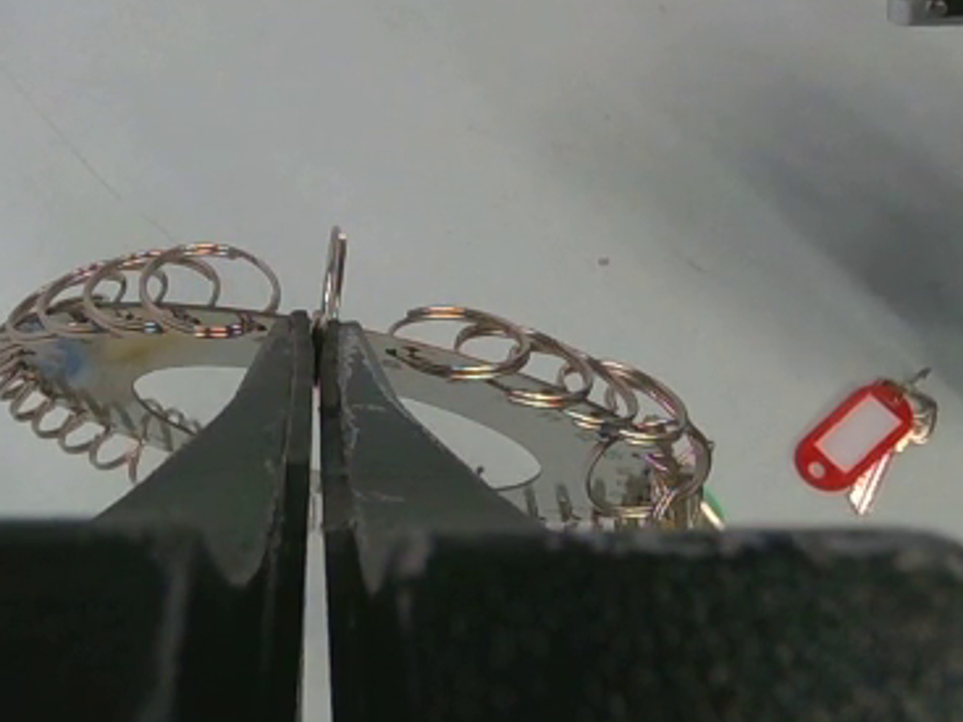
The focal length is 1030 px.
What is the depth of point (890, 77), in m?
0.45
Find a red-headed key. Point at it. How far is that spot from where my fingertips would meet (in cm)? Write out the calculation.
Where the fingertips would meet: pixel (316, 343), depth ~ 14.9 cm
Red-headed key: pixel (872, 421), depth ~ 38.2 cm
Ahead = object depth - fingertip depth = 38.2 - 14.9 = 23.3 cm
Right of the fingertips ~ 20.6 cm
Down from the fingertips ~ 5.7 cm
Total distance = sqrt(ahead**2 + right**2 + down**2) = sqrt(23.3**2 + 20.6**2 + 5.7**2) = 31.6 cm
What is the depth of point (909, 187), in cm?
42.1
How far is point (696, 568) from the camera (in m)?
0.03
